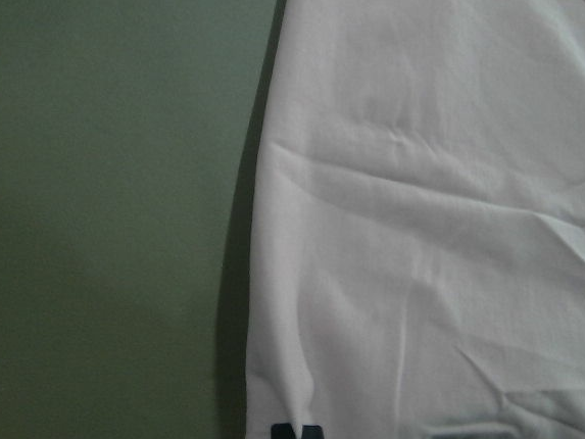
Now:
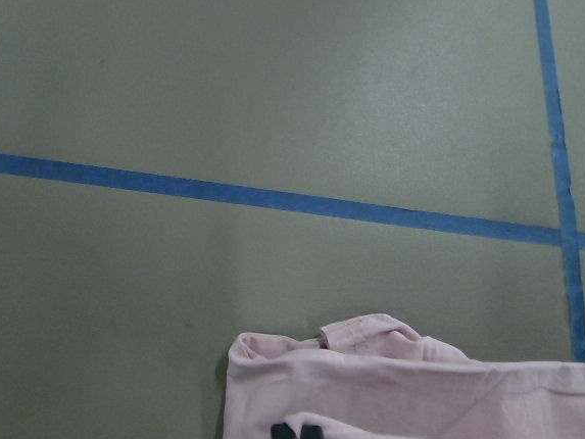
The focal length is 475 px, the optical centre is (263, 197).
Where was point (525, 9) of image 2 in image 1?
out of view
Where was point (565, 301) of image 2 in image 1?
out of view
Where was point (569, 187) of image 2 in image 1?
out of view
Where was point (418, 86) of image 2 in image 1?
out of view
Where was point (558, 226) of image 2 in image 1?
out of view
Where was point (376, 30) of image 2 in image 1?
out of view
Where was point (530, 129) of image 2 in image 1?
out of view
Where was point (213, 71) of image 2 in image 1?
out of view
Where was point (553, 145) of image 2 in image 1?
out of view
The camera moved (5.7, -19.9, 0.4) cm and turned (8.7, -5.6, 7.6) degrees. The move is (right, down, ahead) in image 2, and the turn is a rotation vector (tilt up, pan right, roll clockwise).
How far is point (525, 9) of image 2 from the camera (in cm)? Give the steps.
In image 1: out of view, so can't triangulate
Estimated depth ≈ 30.4 cm
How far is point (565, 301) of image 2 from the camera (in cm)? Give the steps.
In image 1: out of view, so can't triangulate
Estimated depth ≈ 24.8 cm
